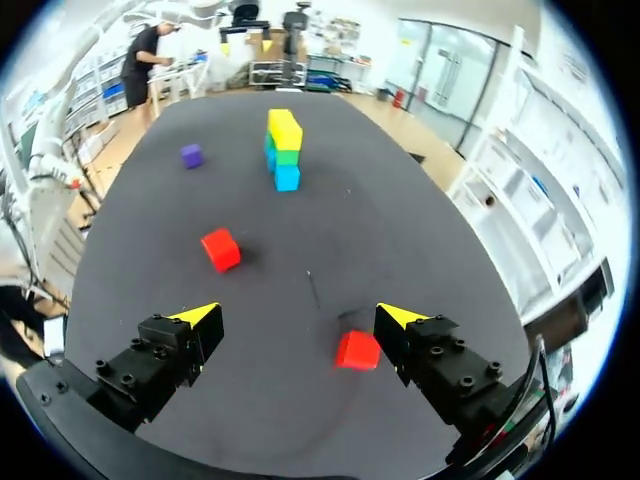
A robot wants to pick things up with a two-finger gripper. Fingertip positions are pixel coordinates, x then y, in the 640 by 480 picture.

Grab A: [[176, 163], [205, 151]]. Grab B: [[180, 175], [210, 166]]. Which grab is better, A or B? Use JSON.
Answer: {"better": "A", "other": "misses"}

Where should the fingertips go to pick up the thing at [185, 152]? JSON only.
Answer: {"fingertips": [[179, 164], [206, 155]]}

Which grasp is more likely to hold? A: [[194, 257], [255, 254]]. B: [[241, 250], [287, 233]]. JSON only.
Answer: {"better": "A", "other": "finger_hits_object"}

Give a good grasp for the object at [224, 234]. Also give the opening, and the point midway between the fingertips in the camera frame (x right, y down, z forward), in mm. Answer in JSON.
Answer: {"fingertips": [[202, 266], [243, 244]], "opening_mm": 52, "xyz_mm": [-92, 24, 219]}

